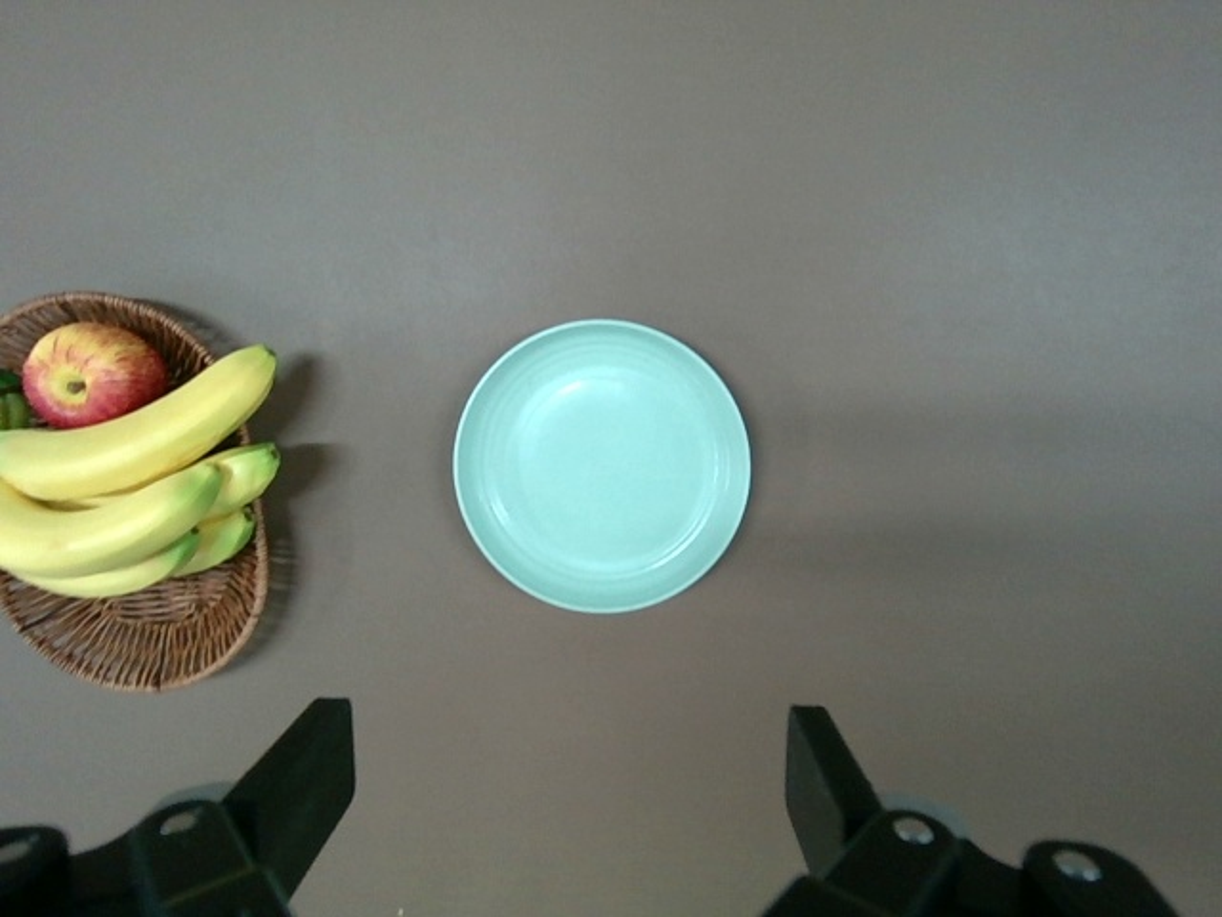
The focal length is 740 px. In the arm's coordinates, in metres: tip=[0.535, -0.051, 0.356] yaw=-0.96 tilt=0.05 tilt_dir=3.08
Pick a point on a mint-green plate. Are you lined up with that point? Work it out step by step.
Mint-green plate: pixel (604, 453)
Going straight down, the gripper lands at: (620, 489)
Error right in the image: about -0.010 m
Error up in the image: about 0.025 m
Image right, in the arm's axes = (cos(yaw), sin(yaw)) = (cos(-0.96), sin(-0.96)) = (0.574, -0.819)
Image up, in the arm's axes = (-sin(yaw), cos(yaw)) = (0.819, 0.574)
Move = error right * image right + error up * image up = -0.010 * (0.574, -0.819) + 0.025 * (0.819, 0.574) = (0.015, 0.023) m
Goal = tip + move = (0.535, -0.051) + (0.015, 0.023) = (0.550, -0.028) m
Distance to move = sqrt(0.015^2 + 0.023^2) = 0.027 m
Lined up (within 0.02 m)? 0.027 >= 0.02, so no
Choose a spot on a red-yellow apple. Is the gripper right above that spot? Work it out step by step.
Red-yellow apple: pixel (90, 371)
Going straight down, the gripper lands at: (620, 489)
Error right in the image: about -0.320 m
Error up in the image: about 0.089 m
Image right, in the arm's axes = (cos(yaw), sin(yaw)) = (cos(-0.96), sin(-0.96)) = (0.574, -0.819)
Image up, in the arm's axes = (-sin(yaw), cos(yaw)) = (0.819, 0.574)
Move = error right * image right + error up * image up = -0.320 * (0.574, -0.819) + 0.089 * (0.819, 0.574) = (-0.111, 0.313) m
Goal = tip + move = (0.535, -0.051) + (-0.111, 0.313) = (0.424, 0.262) m
Distance to move = sqrt((-0.111)^2 + 0.313^2) = 0.332 m
Lined up (within 0.02 m)? 0.332 >= 0.02, so no
